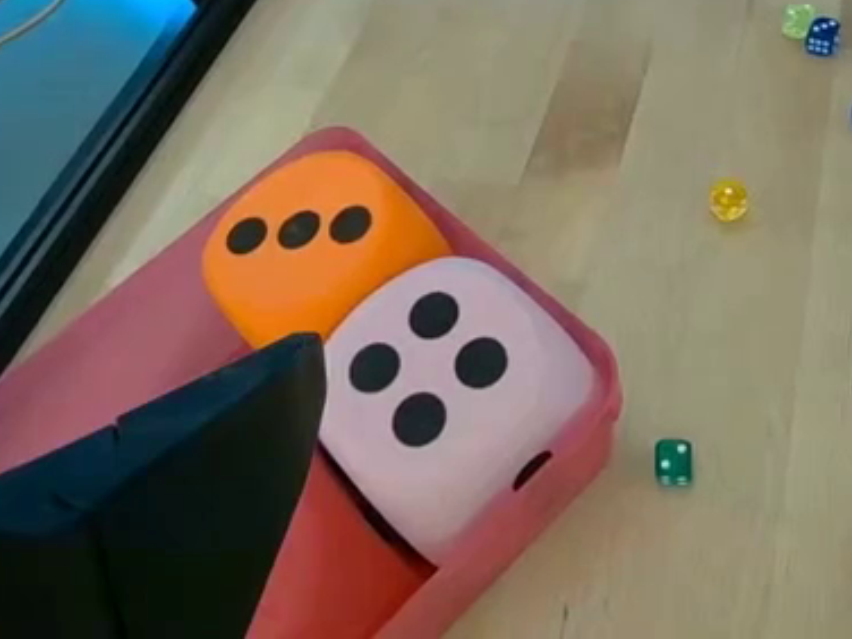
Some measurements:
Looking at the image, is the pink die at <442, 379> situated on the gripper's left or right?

Left

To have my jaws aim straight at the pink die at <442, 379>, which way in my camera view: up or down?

Down

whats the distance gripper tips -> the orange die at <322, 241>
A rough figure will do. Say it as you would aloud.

Twenty centimetres

